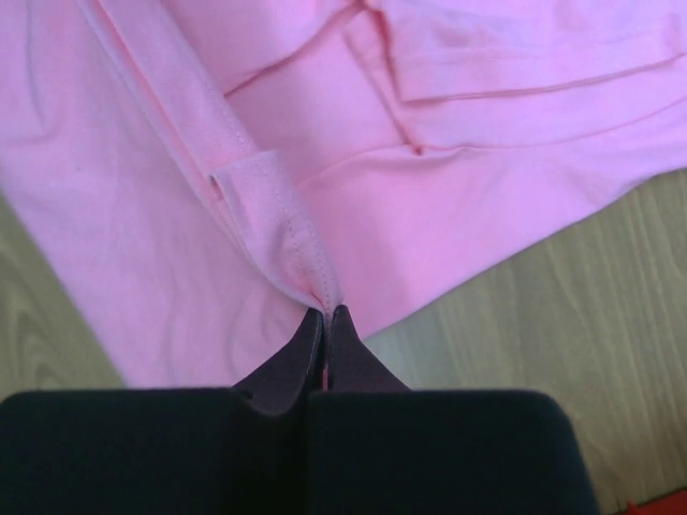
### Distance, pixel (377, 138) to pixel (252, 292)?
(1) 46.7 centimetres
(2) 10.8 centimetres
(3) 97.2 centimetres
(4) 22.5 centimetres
2

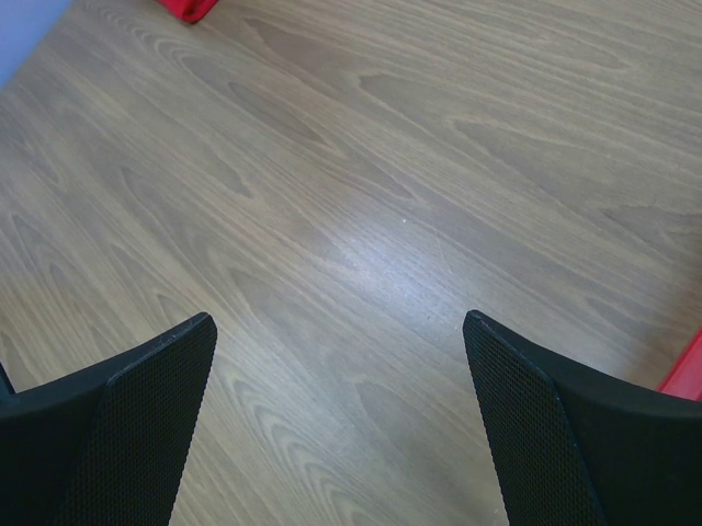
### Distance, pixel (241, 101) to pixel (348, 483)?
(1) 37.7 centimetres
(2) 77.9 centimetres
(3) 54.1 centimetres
1

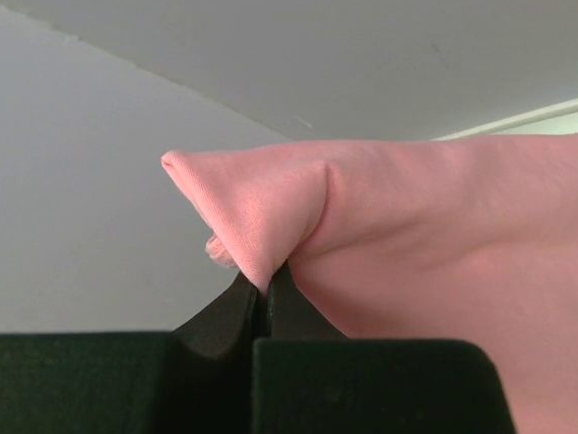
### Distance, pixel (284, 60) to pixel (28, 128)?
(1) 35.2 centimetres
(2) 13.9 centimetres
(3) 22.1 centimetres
3

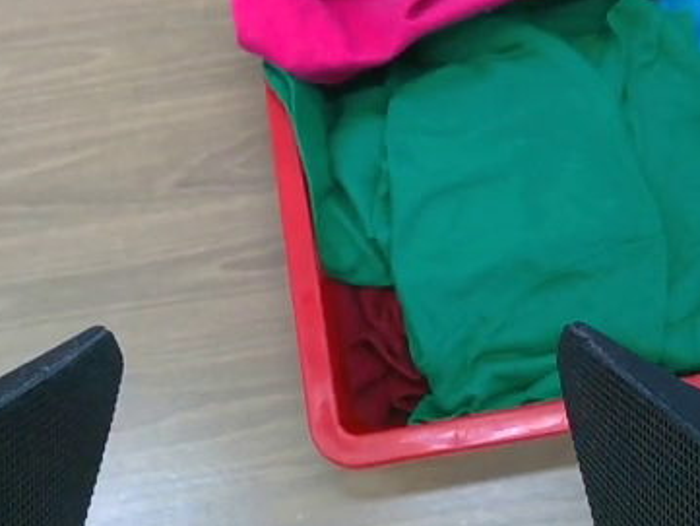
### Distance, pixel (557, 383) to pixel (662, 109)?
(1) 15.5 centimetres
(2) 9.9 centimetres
1

